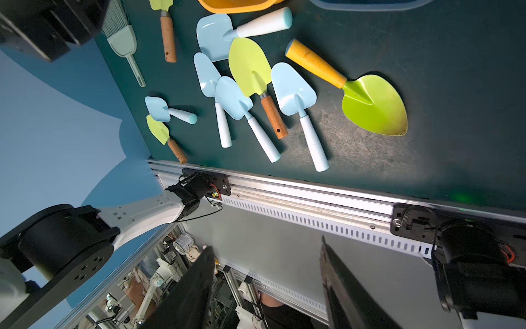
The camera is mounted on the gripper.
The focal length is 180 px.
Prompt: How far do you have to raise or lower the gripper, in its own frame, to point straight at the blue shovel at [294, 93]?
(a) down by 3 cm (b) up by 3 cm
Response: (b)

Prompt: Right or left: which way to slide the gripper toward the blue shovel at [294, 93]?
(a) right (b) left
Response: (a)

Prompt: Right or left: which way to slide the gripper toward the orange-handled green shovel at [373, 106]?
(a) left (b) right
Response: (b)

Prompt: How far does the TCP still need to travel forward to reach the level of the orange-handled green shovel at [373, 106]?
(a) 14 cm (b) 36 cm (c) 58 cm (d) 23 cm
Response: (d)

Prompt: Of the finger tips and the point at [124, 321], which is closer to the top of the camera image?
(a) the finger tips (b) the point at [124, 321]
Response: (a)

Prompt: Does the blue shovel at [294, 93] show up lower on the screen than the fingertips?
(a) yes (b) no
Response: (b)

